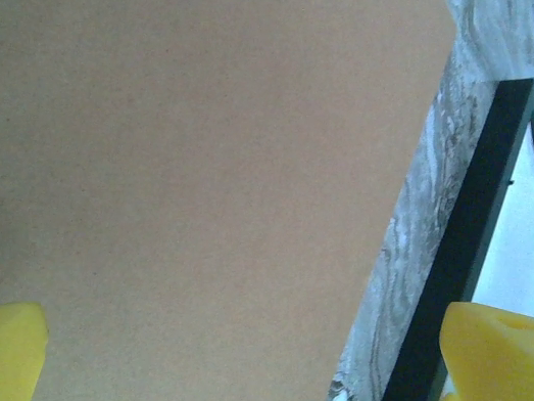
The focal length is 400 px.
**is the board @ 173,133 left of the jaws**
yes

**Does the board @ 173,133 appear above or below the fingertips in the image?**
above

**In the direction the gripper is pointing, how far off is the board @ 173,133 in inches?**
2.3in

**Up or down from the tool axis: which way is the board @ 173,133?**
up

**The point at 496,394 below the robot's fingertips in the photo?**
yes

